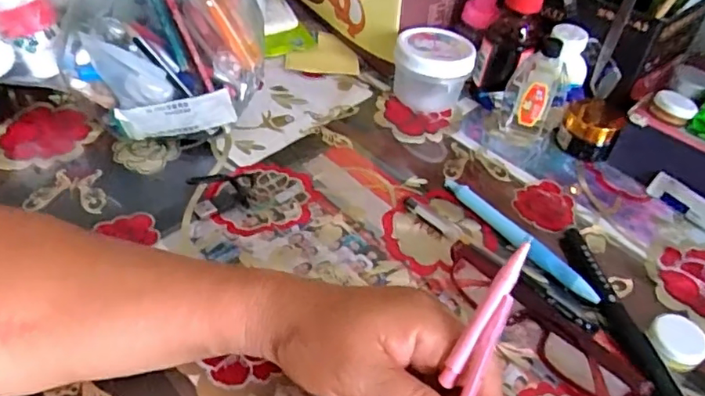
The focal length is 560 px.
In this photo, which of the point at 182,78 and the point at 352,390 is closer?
the point at 352,390

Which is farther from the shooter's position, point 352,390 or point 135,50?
point 135,50

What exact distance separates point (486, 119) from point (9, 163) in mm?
377

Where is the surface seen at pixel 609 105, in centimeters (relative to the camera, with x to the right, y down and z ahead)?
(20.8, -7.5, 45.5)

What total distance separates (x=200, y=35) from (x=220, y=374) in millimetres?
231

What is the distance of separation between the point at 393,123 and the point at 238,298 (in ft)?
0.818

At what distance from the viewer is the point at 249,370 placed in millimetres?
309

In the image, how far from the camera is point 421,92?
47.2cm

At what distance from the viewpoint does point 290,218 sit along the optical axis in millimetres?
390

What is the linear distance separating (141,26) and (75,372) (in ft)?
0.784

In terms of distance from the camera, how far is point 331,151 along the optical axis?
0.443m

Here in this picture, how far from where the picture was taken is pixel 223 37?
0.396 m

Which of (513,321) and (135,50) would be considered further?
(135,50)

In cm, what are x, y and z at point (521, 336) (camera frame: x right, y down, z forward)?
(10.2, 8.3, 33.9)

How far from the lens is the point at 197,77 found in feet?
1.338

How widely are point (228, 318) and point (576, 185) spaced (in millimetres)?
298

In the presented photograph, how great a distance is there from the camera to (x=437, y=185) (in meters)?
0.424

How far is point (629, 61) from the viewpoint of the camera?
1.428ft

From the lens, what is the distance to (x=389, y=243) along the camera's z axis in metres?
0.381

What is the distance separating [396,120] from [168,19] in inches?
7.68

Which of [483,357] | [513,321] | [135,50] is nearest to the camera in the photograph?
[483,357]

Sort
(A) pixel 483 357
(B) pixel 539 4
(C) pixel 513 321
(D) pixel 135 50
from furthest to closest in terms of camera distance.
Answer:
(B) pixel 539 4, (D) pixel 135 50, (C) pixel 513 321, (A) pixel 483 357

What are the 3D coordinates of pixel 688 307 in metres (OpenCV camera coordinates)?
(0.216, 0.070, 0.361)
